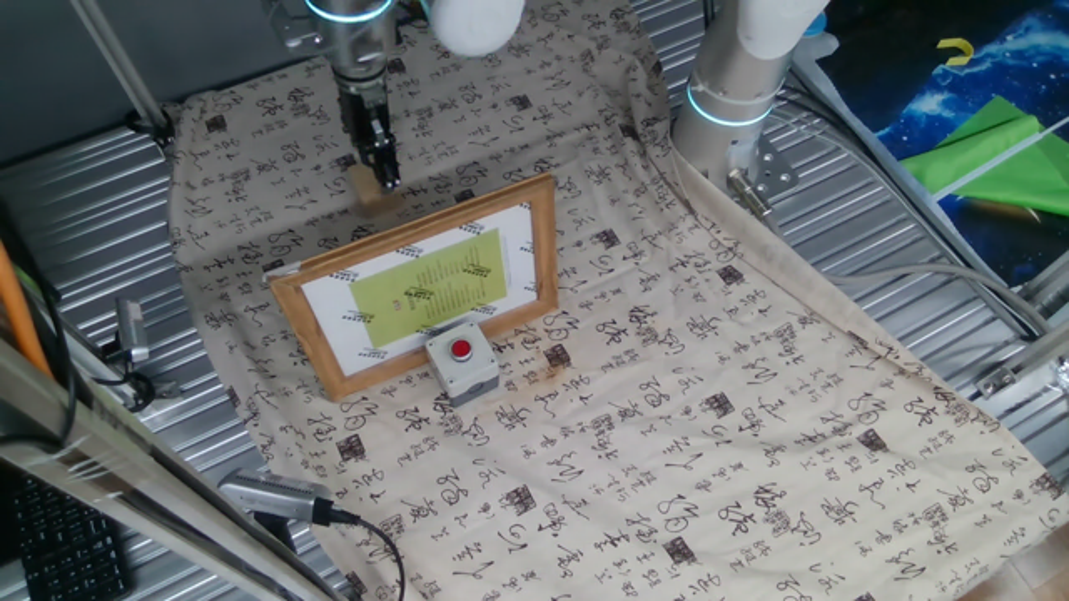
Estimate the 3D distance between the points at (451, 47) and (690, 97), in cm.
42.3
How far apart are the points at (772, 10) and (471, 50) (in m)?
0.36
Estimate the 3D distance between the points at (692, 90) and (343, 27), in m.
0.49
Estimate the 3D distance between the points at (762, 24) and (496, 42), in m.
0.33
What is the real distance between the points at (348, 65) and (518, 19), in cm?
23.4
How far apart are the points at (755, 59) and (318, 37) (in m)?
0.54
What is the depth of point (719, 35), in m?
0.98
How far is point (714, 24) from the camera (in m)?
0.99
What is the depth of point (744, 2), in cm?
89.5
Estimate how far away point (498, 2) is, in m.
0.78
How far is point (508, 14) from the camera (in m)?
0.80
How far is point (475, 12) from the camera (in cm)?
77.9
